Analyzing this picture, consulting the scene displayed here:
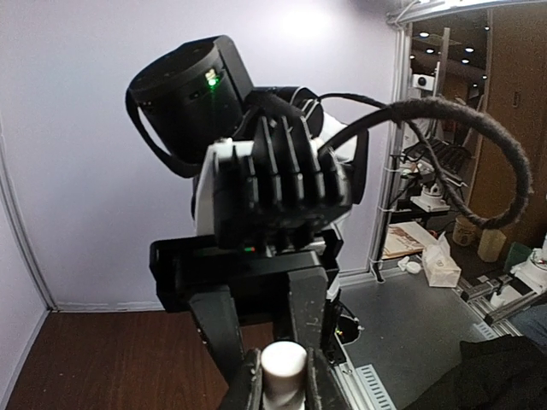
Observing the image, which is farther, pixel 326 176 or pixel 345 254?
pixel 345 254

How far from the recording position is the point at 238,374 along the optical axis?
0.244 feet

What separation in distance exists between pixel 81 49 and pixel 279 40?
1.451 feet

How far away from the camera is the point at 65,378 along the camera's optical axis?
0.445m

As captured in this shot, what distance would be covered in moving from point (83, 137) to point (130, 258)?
325 millimetres

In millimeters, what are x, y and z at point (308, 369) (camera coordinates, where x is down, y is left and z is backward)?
(48, -9, -80)

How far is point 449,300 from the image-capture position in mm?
713

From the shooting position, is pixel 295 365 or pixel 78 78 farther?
pixel 78 78

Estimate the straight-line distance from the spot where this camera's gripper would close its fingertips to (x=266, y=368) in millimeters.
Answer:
13

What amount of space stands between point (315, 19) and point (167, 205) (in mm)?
548

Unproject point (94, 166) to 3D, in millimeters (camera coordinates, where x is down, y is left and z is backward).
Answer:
(-108, 431, -563)

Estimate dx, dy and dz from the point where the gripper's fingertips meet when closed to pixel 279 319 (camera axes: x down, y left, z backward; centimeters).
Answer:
(0.4, 0.2, -5.5)

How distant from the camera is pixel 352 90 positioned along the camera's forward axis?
62.3 centimetres

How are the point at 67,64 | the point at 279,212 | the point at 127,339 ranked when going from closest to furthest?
1. the point at 279,212
2. the point at 67,64
3. the point at 127,339

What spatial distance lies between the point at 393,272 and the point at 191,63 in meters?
0.866

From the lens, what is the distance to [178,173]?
0.174 metres

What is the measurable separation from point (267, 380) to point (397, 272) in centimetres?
86.1

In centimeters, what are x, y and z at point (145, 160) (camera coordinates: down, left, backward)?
(-12.0, 30.3, -58.7)

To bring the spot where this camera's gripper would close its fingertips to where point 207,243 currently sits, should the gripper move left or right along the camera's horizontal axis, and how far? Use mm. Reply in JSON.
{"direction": "left", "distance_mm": 37}

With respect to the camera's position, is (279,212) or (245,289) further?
(245,289)

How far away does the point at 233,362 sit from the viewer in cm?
10.9

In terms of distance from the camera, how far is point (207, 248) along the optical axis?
0.435 feet

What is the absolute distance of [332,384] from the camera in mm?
69

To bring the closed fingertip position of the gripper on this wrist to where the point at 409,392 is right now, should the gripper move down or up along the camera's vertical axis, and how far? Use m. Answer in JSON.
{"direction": "down", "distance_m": 0.310}

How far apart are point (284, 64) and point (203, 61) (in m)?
0.501

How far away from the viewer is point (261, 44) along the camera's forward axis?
0.544 m

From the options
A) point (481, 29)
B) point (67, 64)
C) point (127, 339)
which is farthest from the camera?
point (481, 29)
